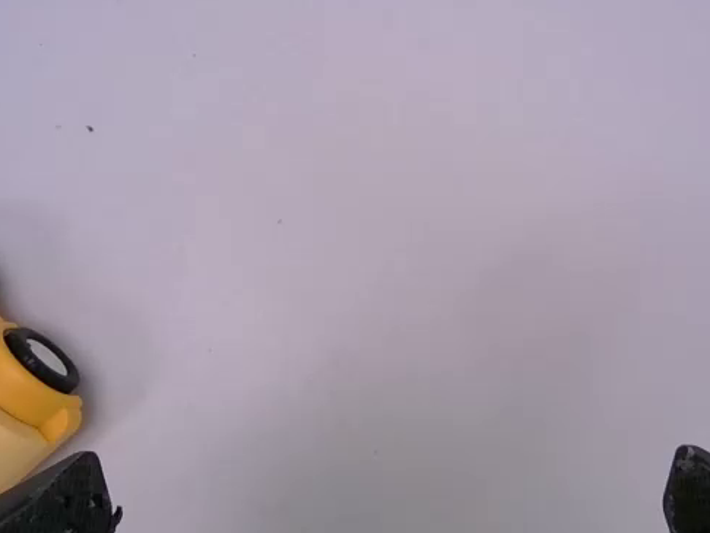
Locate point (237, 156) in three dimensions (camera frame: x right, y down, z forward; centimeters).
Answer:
(-4.4, -4.1, 22.0)

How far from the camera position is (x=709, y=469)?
0.080 m

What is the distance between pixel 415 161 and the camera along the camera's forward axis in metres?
0.221

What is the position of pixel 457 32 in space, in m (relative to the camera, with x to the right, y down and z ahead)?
(0.042, -0.096, 0.233)

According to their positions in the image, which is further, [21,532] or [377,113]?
[377,113]

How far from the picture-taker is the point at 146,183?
0.217 m

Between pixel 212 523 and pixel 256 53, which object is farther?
pixel 256 53

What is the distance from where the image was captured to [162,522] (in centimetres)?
19.3

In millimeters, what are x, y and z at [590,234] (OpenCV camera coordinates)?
(91, -12, 216)

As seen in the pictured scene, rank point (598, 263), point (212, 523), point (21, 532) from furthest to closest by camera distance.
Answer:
point (598, 263)
point (212, 523)
point (21, 532)

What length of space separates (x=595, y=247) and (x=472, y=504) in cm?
10.5

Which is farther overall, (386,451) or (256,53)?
(256,53)

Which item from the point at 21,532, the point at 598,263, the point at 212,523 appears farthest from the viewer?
the point at 598,263

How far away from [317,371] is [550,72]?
0.151 metres

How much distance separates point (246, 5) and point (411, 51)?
6.9 centimetres

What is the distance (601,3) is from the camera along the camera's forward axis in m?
0.237

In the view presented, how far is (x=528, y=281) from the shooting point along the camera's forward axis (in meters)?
0.212

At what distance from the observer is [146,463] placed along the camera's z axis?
0.197 meters

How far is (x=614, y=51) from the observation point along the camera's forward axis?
233 millimetres

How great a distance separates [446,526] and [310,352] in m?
0.076

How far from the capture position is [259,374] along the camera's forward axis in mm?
203

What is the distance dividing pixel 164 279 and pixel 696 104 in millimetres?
222

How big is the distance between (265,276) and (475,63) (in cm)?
12.0
